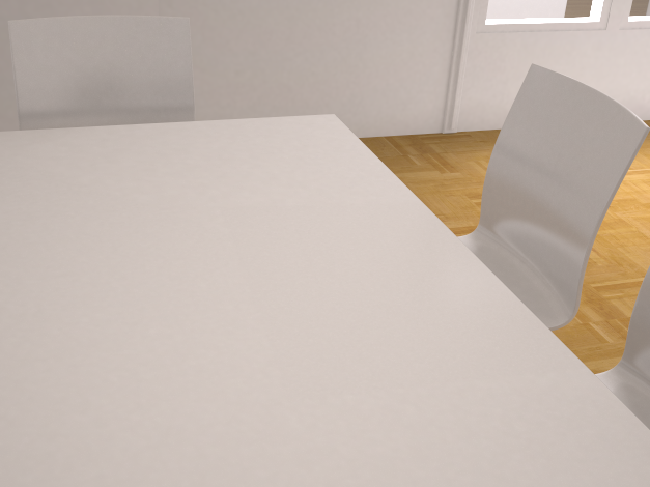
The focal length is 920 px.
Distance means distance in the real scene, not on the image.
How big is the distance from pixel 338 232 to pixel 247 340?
1.45 feet

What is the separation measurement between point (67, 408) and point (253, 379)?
273mm

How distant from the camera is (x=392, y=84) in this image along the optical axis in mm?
4377

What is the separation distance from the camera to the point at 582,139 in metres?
2.14

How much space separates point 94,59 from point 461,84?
2.38 meters

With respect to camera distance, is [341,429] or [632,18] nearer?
[341,429]

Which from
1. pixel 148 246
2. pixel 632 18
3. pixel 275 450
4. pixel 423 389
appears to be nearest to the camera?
pixel 275 450

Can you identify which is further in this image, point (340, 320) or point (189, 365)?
point (340, 320)

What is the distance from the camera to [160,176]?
2.05 metres

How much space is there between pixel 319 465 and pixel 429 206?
2.63 meters

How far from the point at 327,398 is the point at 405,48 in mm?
3200

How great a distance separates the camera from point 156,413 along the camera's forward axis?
1295 mm

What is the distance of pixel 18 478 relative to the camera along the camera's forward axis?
1160mm

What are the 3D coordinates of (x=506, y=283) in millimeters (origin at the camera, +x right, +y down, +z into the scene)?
(447, 99, 2266)

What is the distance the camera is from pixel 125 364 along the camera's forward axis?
4.59 feet

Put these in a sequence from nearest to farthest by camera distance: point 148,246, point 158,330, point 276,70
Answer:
point 158,330
point 148,246
point 276,70

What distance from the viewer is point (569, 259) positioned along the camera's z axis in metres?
2.11

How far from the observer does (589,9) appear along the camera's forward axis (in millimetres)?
4601

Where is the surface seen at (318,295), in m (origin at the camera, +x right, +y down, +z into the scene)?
(-0.01, 0.09, 1.62)

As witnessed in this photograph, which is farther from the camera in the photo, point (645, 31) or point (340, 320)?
point (645, 31)

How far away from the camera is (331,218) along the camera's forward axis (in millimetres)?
1914

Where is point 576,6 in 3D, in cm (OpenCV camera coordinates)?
(124, -116, 457)

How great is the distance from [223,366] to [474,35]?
3328 mm
